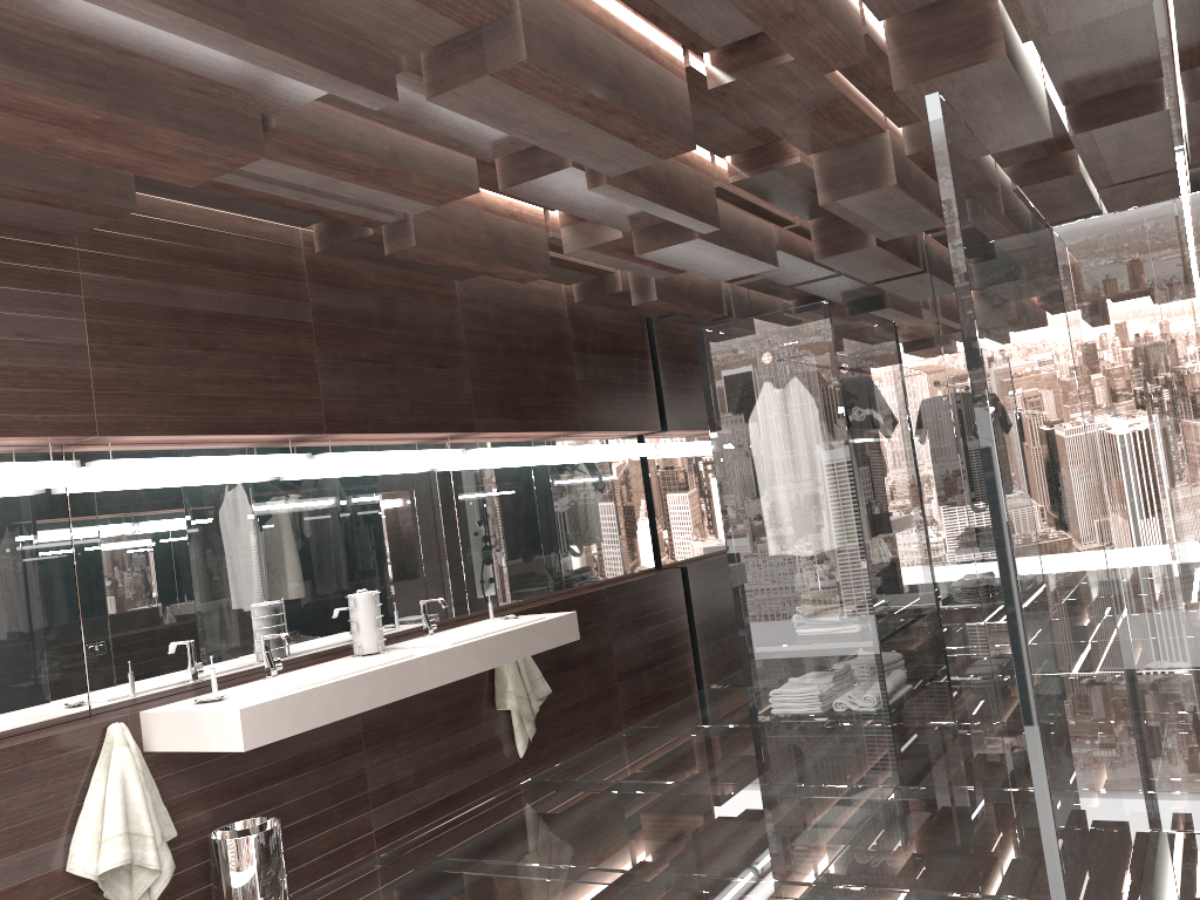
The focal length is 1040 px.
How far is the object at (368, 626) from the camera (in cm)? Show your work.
Endpoints: (363, 589), (370, 654)
Actual span ≈ 26.9 cm
Span in the image = sqrt((370 - 363)^2 + (654 - 589)^2) = 65 px
Distance = focal length * actual span / span in the image = 1040 * 26.9 / 65 = 430.4 cm
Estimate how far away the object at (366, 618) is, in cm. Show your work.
Endpoints: (362, 589), (370, 655)
Actual span ≈ 27.1 cm
Span in the image = sqrt((370 - 362)^2 + (655 - 589)^2) = 66 px
Distance = focal length * actual span / span in the image = 1040 * 27.1 / 66 = 427.0 cm
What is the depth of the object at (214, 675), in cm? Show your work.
Endpoints: (212, 655), (215, 695)
Actual span ≈ 14.2 cm
Span in the image = sqrt((215 - 212)^2 + (695 - 655)^2) = 40 px
Distance = focal length * actual span / span in the image = 1040 * 14.2 / 40 = 369.2 cm
